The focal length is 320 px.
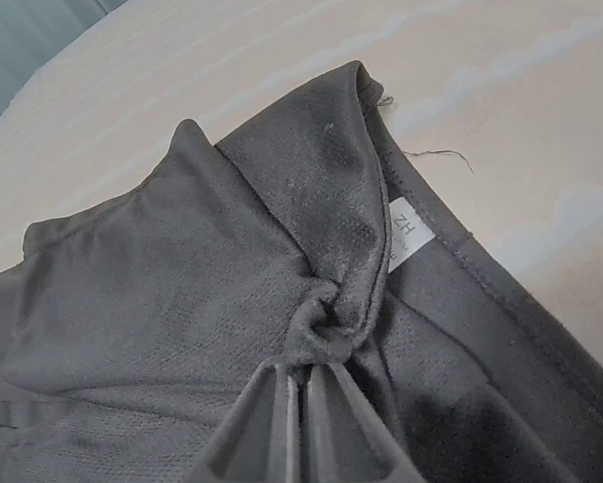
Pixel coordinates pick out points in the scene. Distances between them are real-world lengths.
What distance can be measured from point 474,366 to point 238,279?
77 millimetres

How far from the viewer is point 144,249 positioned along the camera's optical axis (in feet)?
0.452

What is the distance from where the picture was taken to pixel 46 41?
112.6 centimetres

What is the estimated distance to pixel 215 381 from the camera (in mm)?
106

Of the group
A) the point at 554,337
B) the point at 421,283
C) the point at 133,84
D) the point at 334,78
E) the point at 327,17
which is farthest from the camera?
the point at 133,84

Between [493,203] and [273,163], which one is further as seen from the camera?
[273,163]

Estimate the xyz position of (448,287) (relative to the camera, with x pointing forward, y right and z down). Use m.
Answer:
(0.095, 0.045, 0.015)

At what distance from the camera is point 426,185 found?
0.114m

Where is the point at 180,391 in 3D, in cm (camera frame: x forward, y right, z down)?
(10.6, -4.1, 5.3)

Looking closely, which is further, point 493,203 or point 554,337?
point 493,203

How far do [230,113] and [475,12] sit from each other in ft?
0.538

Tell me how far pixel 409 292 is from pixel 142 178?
0.170m

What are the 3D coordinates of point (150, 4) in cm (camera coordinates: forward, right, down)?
(59.0, -35.8, -54.5)

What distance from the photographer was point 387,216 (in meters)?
0.106

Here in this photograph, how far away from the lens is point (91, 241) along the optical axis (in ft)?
0.511

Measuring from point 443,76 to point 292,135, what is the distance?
0.082m

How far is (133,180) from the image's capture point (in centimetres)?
19.3

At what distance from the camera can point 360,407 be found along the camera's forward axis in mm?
69

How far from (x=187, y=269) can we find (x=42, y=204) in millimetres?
233

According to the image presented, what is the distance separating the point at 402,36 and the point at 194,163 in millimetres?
140

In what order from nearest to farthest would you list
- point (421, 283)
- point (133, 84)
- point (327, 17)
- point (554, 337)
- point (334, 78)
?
point (554, 337)
point (421, 283)
point (334, 78)
point (327, 17)
point (133, 84)

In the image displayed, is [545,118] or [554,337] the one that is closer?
[554,337]

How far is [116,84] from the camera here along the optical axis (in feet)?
1.058
